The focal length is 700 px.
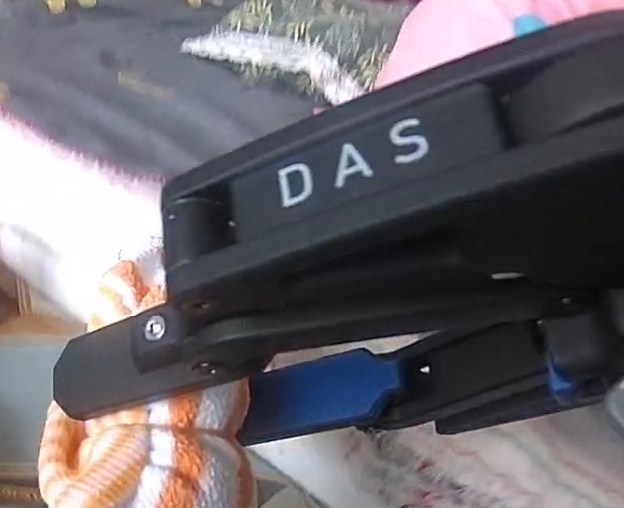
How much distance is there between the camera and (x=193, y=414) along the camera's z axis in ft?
0.471

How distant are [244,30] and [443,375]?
22.13 inches

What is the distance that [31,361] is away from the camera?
0.877 ft

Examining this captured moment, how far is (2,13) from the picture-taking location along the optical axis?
0.606 meters

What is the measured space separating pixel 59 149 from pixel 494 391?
232 mm

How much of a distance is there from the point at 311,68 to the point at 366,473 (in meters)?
0.483

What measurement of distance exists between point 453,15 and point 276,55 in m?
0.206

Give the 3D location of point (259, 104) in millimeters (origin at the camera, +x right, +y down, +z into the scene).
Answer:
(-36, -113, 520)

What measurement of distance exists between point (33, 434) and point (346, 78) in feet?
1.561

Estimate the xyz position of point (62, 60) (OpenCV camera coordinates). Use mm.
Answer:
(-187, -161, 517)

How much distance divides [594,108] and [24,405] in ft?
0.747

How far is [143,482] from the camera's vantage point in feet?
0.420

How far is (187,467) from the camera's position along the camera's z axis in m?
0.132

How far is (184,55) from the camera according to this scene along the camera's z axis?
632 mm

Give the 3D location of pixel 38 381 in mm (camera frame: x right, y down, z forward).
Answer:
(-108, 49, 258)

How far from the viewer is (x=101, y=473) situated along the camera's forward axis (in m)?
0.129

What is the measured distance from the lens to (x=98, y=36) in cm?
62.0

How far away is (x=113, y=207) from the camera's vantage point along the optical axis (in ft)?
0.949
